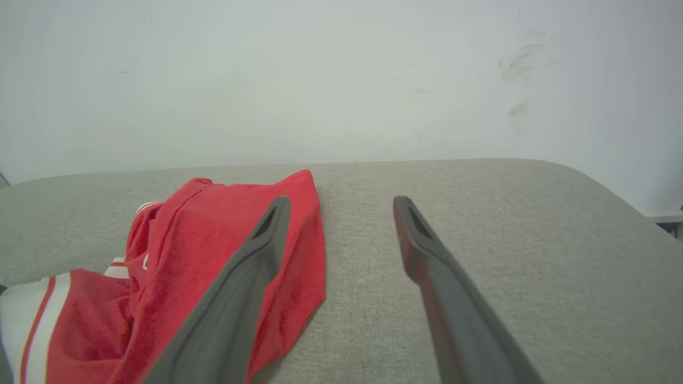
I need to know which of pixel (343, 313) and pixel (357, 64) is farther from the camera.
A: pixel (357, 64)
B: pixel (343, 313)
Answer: A
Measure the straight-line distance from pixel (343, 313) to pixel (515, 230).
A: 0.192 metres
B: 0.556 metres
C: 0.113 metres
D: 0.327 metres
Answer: A
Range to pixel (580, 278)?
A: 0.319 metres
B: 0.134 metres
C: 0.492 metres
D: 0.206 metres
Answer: D
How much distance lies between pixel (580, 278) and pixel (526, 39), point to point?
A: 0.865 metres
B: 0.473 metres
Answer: B
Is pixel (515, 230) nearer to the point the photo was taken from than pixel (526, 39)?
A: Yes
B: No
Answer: A
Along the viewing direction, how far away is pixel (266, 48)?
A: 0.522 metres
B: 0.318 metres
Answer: A
